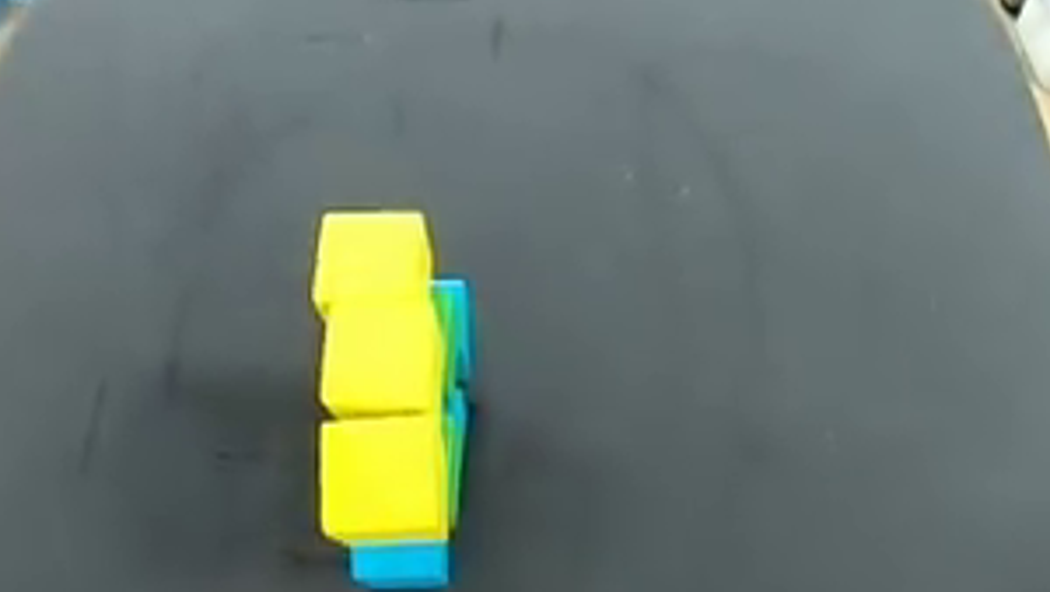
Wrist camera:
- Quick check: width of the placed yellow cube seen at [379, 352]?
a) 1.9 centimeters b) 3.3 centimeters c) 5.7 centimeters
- b) 3.3 centimeters
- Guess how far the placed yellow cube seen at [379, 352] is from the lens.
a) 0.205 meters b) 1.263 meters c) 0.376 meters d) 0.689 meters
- a) 0.205 meters
